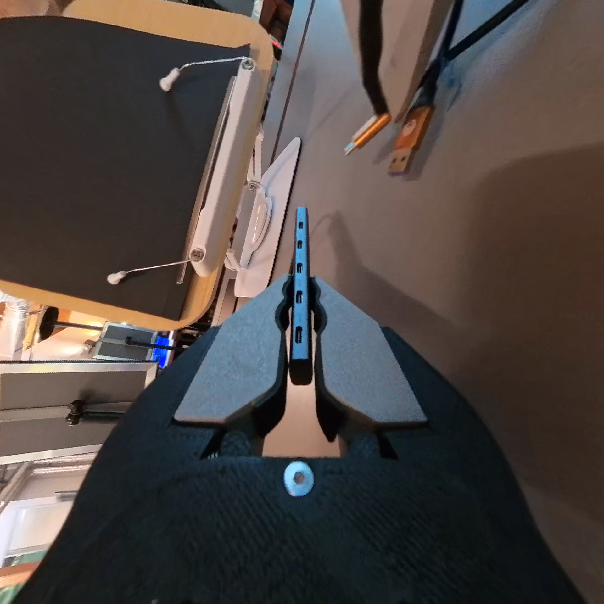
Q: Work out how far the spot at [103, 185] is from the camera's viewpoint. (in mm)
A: Its depth is about 254 millimetres.
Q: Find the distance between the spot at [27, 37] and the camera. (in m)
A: Looks like 0.280 metres.
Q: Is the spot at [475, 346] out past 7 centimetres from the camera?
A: yes
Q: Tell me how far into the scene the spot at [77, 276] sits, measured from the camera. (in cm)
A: Maybe 24.7 centimetres.
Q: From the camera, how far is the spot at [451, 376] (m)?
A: 0.107 metres from the camera.
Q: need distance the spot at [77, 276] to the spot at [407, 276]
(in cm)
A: Roughly 29.8 centimetres.
